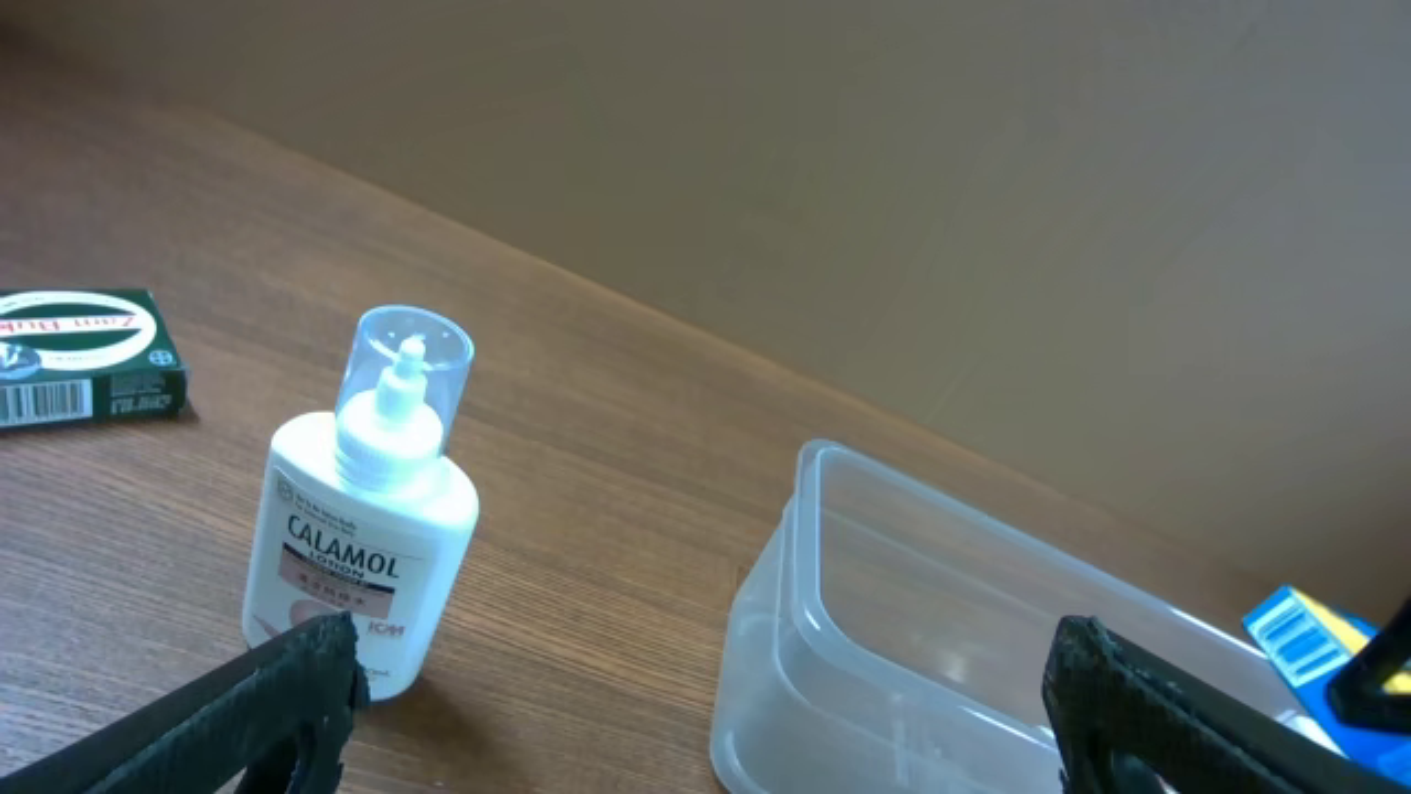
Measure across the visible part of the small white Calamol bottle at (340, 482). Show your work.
Real span ≈ 5.8 cm
Endpoints: (270, 456), (471, 531)
Apparent span = √((471 - 270)² + (531 - 456)²) = 215 px
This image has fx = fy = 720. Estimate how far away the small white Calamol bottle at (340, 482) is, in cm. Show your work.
Distance from the camera = focal length · real span / apparent span = 720 · 5.8 / 215 = 19.4 cm
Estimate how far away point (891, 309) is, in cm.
61.3
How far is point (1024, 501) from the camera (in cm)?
63.1
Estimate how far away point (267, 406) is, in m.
0.334
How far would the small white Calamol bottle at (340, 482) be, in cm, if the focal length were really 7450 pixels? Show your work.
Distance from the camera = focal length · real span / apparent span = 7450 · 5.8 / 215 = 201.0 cm
